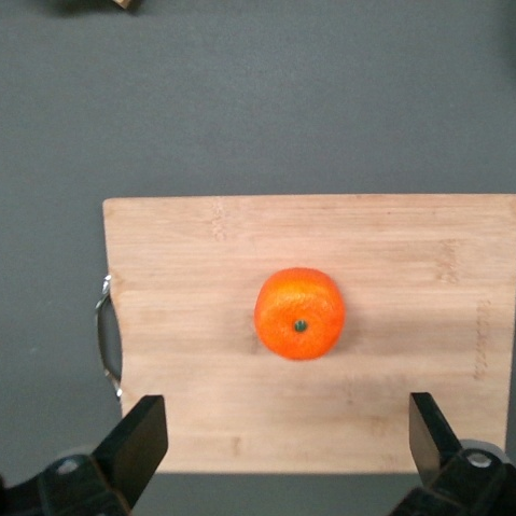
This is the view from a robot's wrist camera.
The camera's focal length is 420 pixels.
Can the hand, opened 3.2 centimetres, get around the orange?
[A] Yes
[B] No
[B]

